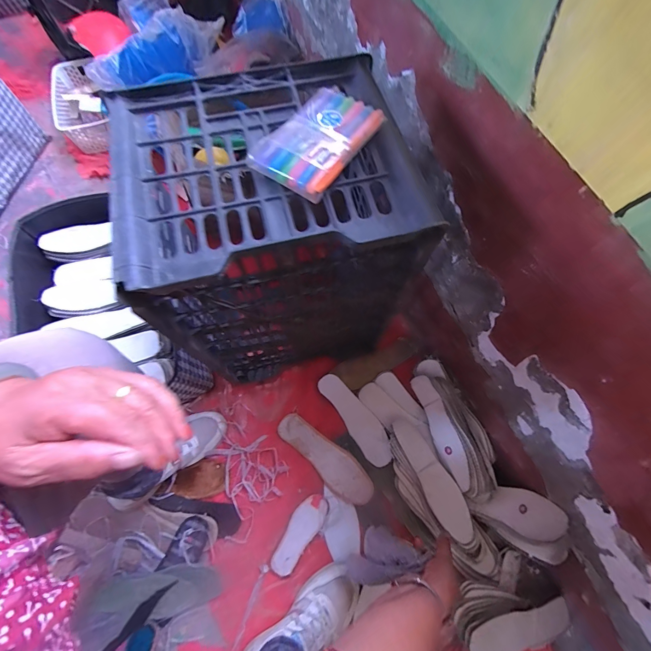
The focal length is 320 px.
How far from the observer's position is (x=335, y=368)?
73.3 cm

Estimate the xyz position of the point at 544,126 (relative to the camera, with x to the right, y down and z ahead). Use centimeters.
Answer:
(22.1, -20.0, 32.5)

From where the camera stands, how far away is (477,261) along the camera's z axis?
0.492 metres

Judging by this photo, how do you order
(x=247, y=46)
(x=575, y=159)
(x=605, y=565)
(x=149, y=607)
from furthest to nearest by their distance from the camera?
1. (x=247, y=46)
2. (x=149, y=607)
3. (x=605, y=565)
4. (x=575, y=159)

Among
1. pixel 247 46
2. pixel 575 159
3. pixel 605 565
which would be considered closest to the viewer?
pixel 575 159

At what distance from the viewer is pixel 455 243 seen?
1.728 feet

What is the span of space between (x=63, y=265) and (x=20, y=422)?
673mm

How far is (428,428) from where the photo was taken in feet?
2.207

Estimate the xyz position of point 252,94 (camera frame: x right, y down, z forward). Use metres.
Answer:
(-0.088, -0.281, 0.394)

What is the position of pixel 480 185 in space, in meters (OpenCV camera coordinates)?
(0.206, -0.186, 0.430)

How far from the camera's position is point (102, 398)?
202 millimetres

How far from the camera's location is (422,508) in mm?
602

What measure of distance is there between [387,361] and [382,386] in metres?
0.057

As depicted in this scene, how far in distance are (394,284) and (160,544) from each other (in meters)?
0.642

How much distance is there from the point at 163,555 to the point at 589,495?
2.341 ft

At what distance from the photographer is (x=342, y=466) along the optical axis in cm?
64.7

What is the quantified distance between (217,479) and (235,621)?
9.49 inches

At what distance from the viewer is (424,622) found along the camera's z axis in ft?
1.190

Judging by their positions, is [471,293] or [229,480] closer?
[471,293]

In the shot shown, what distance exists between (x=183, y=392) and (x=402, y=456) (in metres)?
0.439

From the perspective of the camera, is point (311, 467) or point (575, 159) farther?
point (311, 467)

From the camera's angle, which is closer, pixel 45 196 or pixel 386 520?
pixel 386 520

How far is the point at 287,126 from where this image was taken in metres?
0.353
